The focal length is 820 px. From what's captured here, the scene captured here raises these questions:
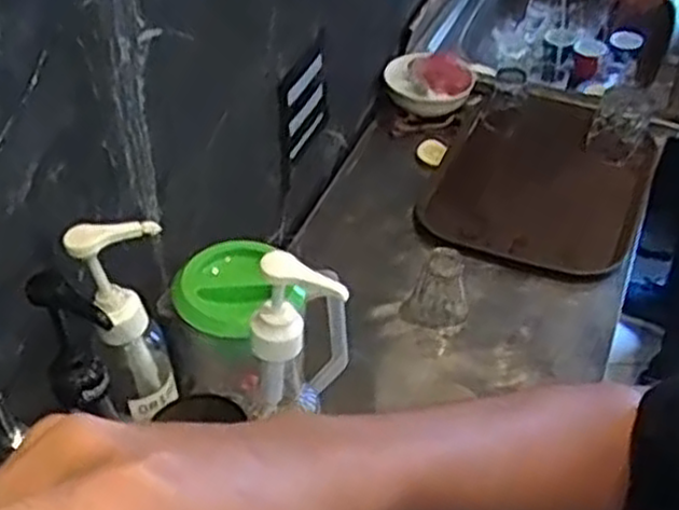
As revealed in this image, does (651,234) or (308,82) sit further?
(651,234)

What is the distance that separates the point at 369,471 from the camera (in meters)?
0.269

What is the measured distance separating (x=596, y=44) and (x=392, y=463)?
159.6 cm

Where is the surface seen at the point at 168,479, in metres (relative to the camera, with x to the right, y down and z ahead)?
(-0.041, 0.054, 0.193)

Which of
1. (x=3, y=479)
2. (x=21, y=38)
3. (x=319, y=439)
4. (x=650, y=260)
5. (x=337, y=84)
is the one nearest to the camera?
(x=3, y=479)

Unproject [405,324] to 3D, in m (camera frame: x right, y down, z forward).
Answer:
(0.086, 0.090, 1.061)

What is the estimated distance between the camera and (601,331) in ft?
3.525

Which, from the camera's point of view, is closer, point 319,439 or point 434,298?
point 319,439

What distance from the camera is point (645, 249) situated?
2268 millimetres

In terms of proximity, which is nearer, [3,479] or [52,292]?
[3,479]

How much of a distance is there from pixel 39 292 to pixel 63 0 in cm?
20.9

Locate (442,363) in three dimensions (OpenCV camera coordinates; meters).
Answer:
(0.130, 0.138, 1.030)

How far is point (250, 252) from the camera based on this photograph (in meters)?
0.804

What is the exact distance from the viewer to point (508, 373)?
1.028 meters

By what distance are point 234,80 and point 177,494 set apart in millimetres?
749

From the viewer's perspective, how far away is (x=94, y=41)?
2.119 ft

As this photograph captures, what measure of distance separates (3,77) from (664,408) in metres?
0.461

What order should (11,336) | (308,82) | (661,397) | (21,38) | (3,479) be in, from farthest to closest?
1. (308,82)
2. (11,336)
3. (21,38)
4. (661,397)
5. (3,479)

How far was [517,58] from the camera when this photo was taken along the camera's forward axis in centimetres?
161.9

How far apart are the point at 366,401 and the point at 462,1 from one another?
0.831 meters

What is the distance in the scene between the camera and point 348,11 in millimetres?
1187

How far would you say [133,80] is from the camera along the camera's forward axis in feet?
2.302

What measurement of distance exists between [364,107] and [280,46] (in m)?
0.328
